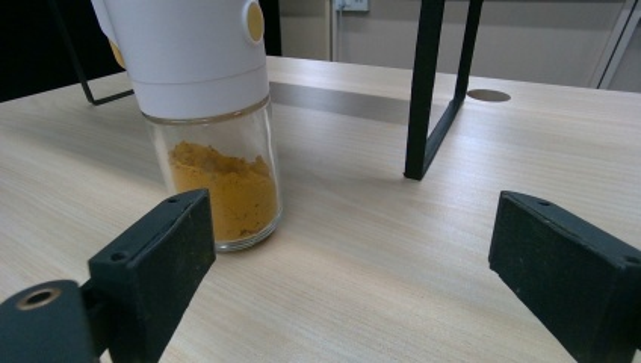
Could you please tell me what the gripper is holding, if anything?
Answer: Nothing; it's open and empty.
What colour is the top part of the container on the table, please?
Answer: The top part of the container is white.
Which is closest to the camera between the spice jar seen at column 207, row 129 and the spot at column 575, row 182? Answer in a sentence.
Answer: The spice jar seen at column 207, row 129 and the spot at column 575, row 182 differ in depth, and the closer of them is the spice jar seen at column 207, row 129.
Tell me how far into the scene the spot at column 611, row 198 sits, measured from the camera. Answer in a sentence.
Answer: The depth at the spot at column 611, row 198 is 23.9 cm.
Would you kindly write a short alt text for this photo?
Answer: An open robot gripper faces a glass jar of yellow-orange powder with a white top on a light wooden table.
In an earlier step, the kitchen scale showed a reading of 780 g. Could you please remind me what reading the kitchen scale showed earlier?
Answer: The kitchen scale showed a reading of 780 g.
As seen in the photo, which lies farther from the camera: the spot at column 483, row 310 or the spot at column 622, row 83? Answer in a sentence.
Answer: From the camera's viewpoint, the farther of the spot at column 483, row 310 and the spot at column 622, row 83 is the spot at column 622, row 83.
